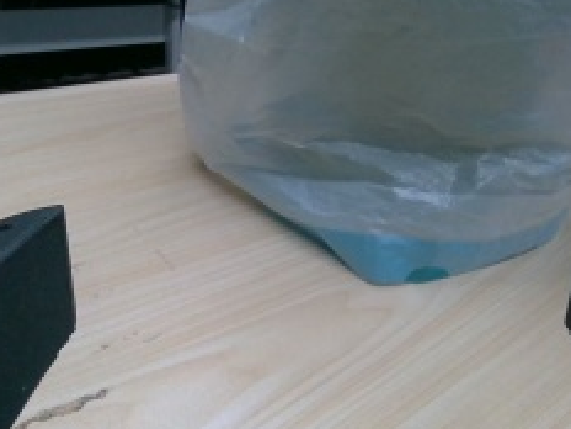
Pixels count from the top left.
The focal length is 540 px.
Query: Depth of point (x=281, y=85) from the viewer (inches)? Just the number.
Result: 10.8
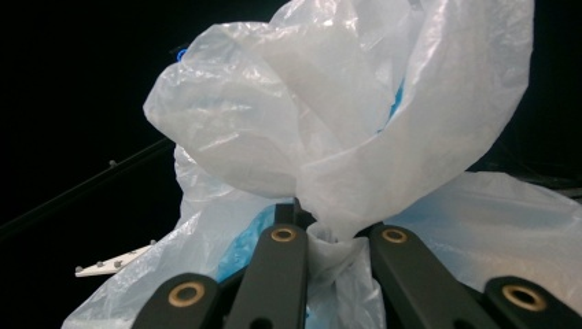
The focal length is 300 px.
Query: Depth of point (x=482, y=74) from the viewer (inches)? Just the number.
Result: 3.2
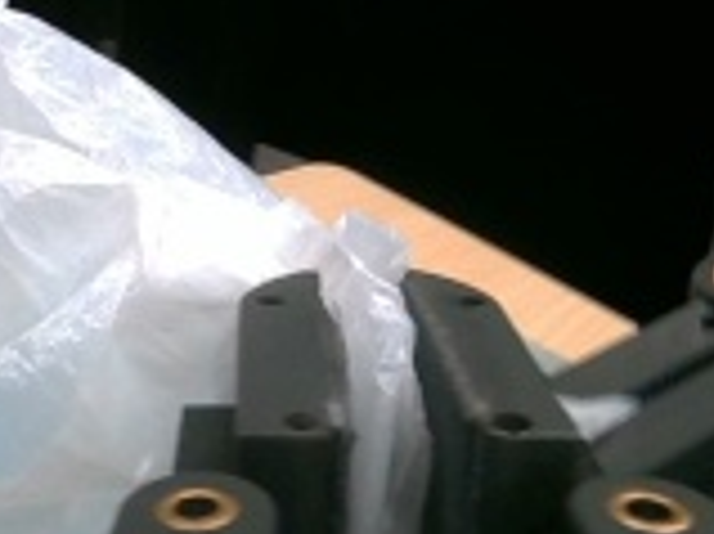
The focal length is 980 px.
Query: Depth of point (x=617, y=495) from the viewer (inches)? Just the number.
Result: 2.9
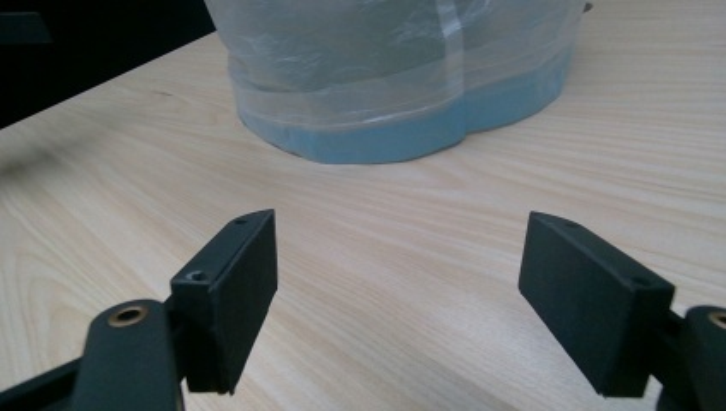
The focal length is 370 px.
Query: Depth of point (x=105, y=50) from the viewer (inches)? Just the number.
Result: 23.2
